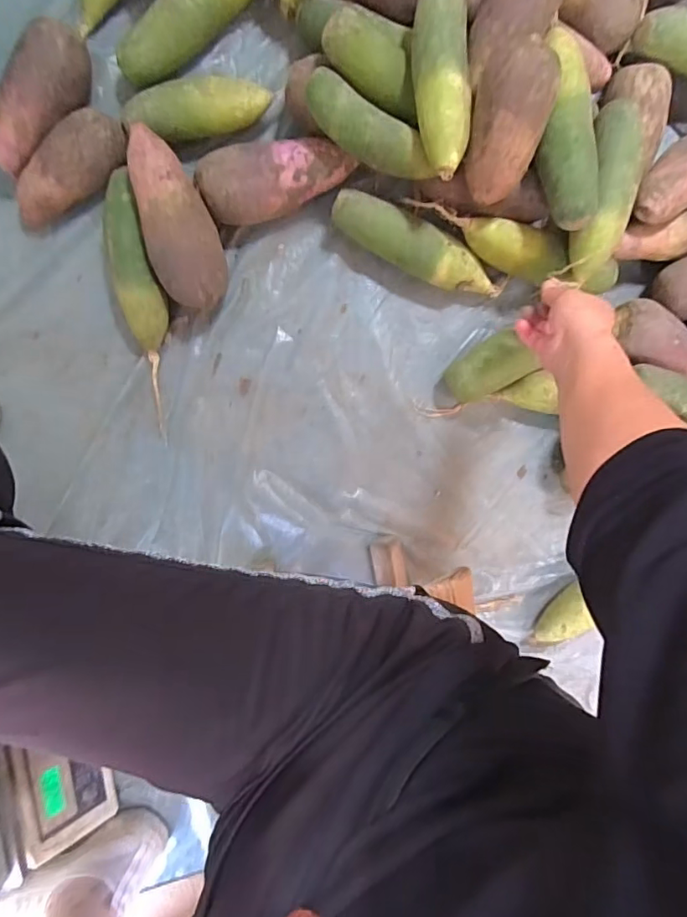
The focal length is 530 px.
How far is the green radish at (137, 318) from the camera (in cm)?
59.5
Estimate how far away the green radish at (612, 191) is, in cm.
55.8
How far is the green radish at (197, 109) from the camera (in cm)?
57.6
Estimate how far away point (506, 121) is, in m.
0.488
